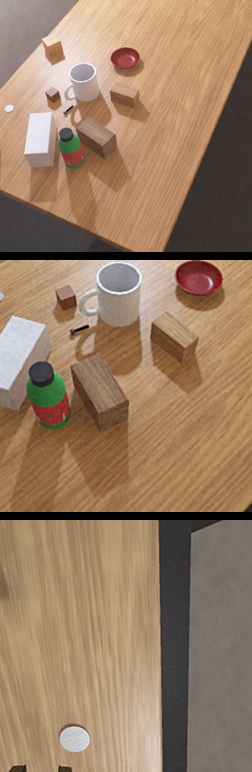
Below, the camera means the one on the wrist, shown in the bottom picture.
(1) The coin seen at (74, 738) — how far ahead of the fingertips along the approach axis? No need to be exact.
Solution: 70 mm
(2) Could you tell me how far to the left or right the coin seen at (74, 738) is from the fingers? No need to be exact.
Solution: right by 10 mm
